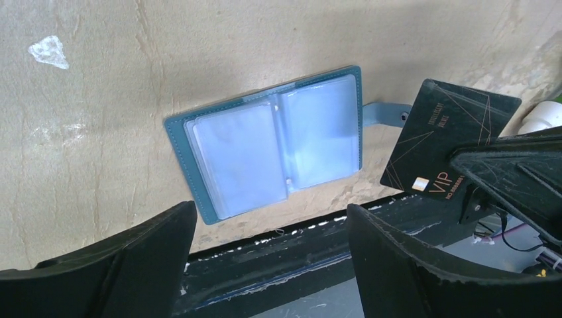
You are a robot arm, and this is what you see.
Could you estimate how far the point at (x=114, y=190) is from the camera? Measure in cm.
Looks like 20.6 centimeters.
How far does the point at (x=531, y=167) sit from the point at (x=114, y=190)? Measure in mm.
It comes to 274 millimeters.
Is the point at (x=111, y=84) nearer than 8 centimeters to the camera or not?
no
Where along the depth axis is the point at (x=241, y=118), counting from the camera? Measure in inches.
8.2 inches, roughly.
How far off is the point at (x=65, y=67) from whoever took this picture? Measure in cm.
Roughly 16.2 centimeters from the viewpoint.
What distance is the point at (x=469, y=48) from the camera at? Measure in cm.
Somewhere near 27.6 centimeters.
